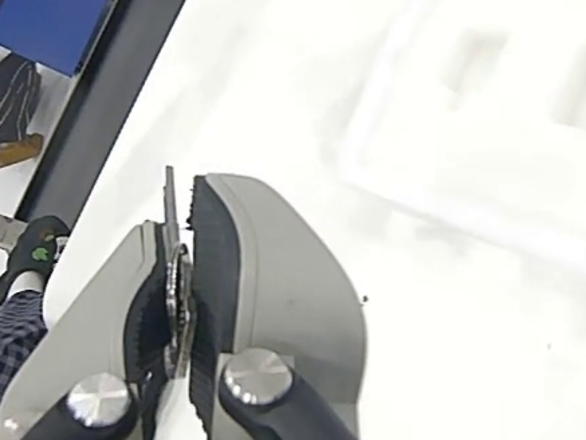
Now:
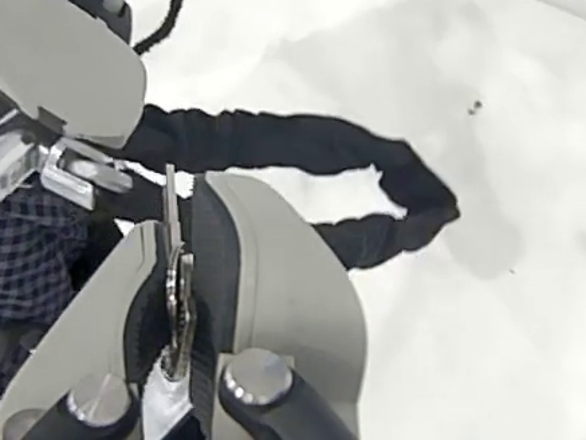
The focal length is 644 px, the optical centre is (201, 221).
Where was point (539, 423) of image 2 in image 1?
out of view
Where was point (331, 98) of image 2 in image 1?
hidden
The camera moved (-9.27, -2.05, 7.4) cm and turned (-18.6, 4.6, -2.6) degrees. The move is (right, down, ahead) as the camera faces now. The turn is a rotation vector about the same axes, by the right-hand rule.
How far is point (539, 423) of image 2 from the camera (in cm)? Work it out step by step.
Same point in image 1: out of view, so can't triangulate
Depth by eye ≈ 36.1 cm
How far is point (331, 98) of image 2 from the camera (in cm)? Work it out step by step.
Same point in image 1: hidden, so can't triangulate
Depth by eye ≈ 48.4 cm
